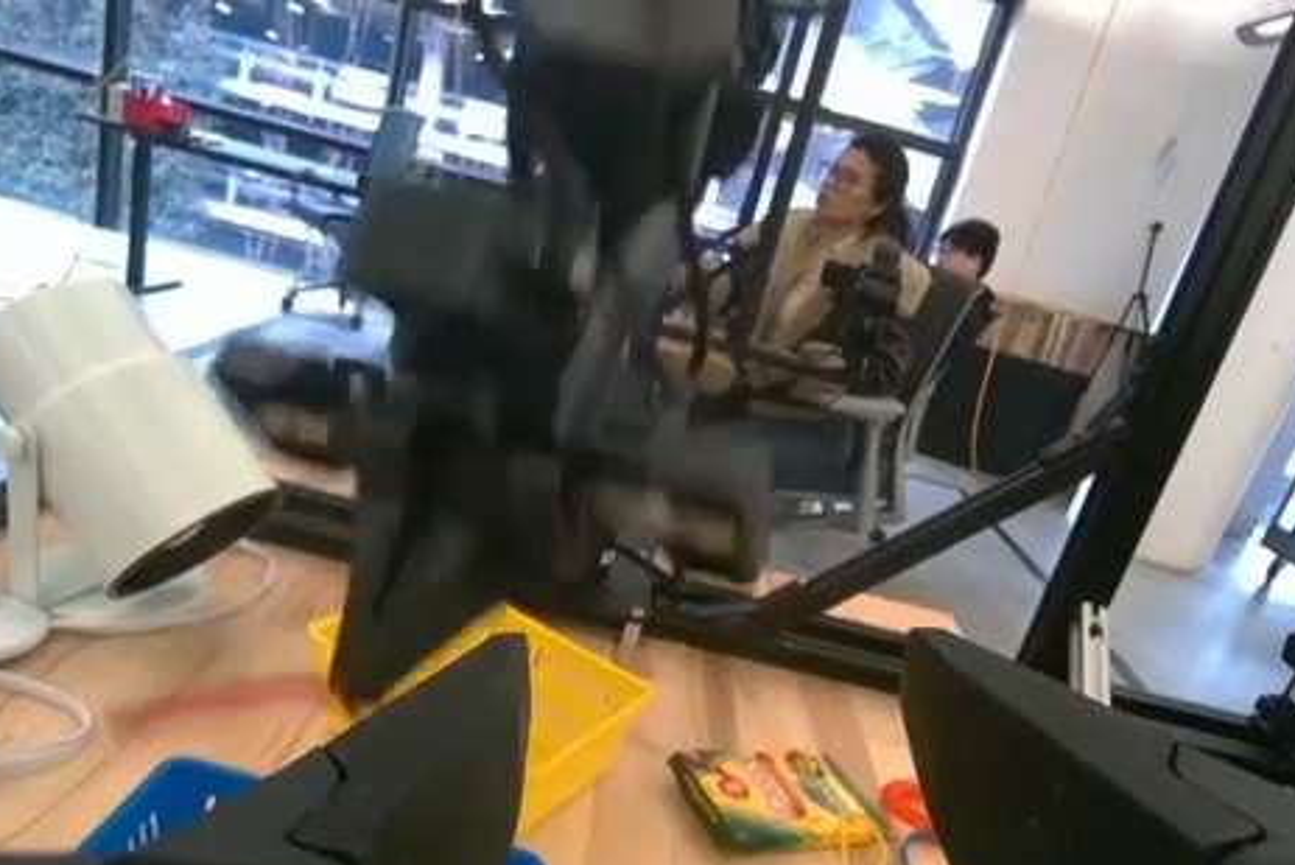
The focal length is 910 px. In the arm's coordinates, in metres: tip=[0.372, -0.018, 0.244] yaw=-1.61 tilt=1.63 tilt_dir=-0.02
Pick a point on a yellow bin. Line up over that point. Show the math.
Yellow bin: pixel (588, 695)
Going straight down, the gripper lands: below the picture
Error right in the picture ≈ 0.003 m
Error up in the picture ≈ 0.354 m
Picture right, in the arm's axes = (cos(yaw), sin(yaw)) = (cos(-1.61), sin(-1.61)) = (-0.039, -0.999)
Picture up, in the arm's axes = (-sin(yaw), cos(yaw)) = (0.999, -0.039)
Move = error right × picture right + error up × picture up = 0.003 × (-0.039, -0.999) + 0.354 × (0.999, -0.039) = (0.354, -0.017) m
New position = tip + move = (0.372, -0.018) + (0.354, -0.017) = (0.726, -0.035) m
Distance to move = √(0.354² + (-0.017)²) = 0.354 m
Lined up already (within 0.02 m)? 0.354 ≥ 0.02, so no
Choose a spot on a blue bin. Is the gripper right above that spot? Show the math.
Blue bin: pixel (183, 785)
Going straight down, the gripper lands: below the picture
Error right in the picture ≈ -0.148 m
Error up in the picture ≈ 0.201 m
Picture right, in the arm's axes = (cos(yaw), sin(yaw)) = (cos(-1.61), sin(-1.61)) = (-0.039, -0.999)
Picture up, in the arm's axes = (-sin(yaw), cos(yaw)) = (0.999, -0.039)
Move = error right × picture right + error up × picture up = -0.148 × (-0.039, -0.999) + 0.201 × (0.999, -0.039) = (0.207, 0.140) m
New position = tip + move = (0.372, -0.018) + (0.207, 0.140) = (0.579, 0.122) m
Distance to move = √(0.207² + 0.140²) = 0.250 m
Lined up (within 0.02 m)? 0.250 ≥ 0.02, so no
